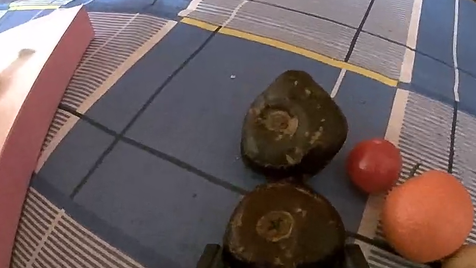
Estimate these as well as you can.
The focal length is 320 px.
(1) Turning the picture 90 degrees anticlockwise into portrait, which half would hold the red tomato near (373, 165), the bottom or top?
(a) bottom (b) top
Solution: (b) top
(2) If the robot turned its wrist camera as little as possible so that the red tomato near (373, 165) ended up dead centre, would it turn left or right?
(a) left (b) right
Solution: (b) right
